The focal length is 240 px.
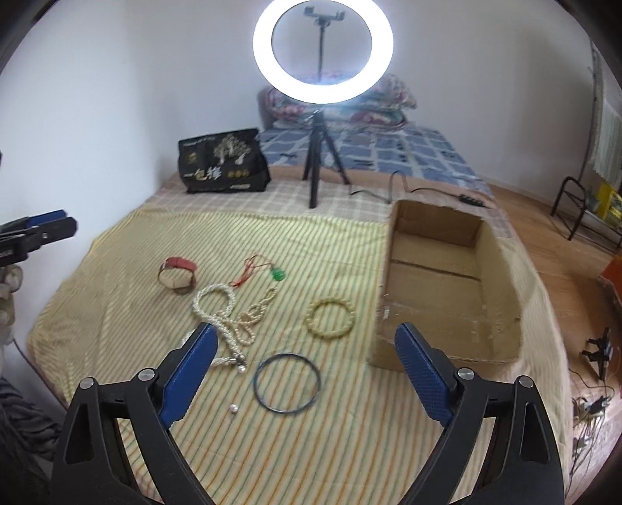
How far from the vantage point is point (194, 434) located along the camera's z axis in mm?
175

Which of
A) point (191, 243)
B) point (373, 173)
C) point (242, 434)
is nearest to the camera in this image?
point (242, 434)

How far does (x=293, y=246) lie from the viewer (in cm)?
38.0

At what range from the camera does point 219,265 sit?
361 mm

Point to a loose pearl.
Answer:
(233, 409)

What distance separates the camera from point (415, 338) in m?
0.085

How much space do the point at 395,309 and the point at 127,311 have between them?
39.0 centimetres

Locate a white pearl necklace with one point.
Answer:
(226, 313)

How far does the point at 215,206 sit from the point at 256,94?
2.867 ft

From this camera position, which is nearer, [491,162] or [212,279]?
[212,279]

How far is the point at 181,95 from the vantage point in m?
0.571

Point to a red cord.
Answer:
(248, 269)

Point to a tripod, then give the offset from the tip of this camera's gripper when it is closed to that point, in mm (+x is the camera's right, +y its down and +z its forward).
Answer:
(315, 147), offset (17, -258, 316)

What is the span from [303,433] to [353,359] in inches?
3.78

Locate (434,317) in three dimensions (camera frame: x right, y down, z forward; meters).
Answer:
(0.159, 0.073, 0.260)

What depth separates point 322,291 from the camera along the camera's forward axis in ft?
1.016

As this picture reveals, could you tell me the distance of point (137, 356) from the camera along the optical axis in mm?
239

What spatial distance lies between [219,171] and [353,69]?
4.166 feet

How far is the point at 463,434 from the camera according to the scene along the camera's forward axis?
0.038 meters

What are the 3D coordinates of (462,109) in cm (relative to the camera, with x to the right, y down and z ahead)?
(103.3, -98.4, 110.3)

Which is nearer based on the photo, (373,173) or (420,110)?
(373,173)

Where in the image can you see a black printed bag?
(224,165)

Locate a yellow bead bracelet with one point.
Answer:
(329, 316)
